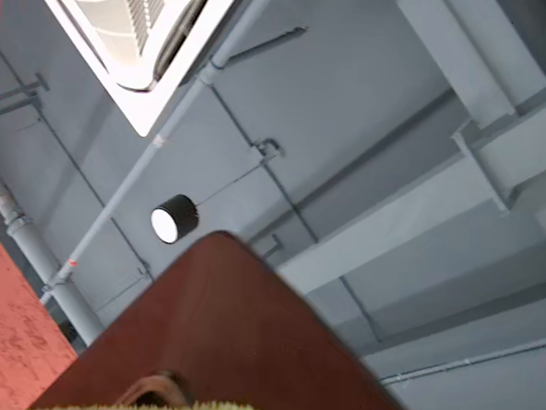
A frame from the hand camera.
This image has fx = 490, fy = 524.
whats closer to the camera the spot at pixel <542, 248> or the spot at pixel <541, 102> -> spot at pixel <541, 102>
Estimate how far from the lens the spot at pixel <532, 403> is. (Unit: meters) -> 1.96
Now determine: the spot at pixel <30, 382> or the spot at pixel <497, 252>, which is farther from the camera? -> spot at pixel <497, 252>
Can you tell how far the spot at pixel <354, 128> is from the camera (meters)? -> 2.55
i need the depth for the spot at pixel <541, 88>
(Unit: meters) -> 1.69
